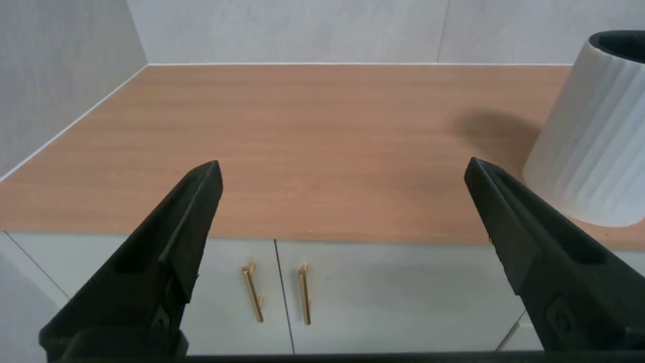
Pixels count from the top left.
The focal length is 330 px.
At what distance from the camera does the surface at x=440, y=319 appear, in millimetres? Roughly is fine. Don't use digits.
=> five hundred eighty-two millimetres
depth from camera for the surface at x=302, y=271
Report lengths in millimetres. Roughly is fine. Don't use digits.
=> four hundred fifty-six millimetres
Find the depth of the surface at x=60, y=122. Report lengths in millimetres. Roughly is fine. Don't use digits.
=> six hundred eleven millimetres
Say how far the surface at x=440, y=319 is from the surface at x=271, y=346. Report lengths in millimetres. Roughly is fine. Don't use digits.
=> three hundred fifty-one millimetres
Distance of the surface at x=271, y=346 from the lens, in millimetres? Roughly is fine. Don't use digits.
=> six hundred eighty-four millimetres
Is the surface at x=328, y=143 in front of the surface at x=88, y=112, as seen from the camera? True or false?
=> true
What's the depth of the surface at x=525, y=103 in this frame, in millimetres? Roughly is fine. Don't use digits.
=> six hundred eighty millimetres
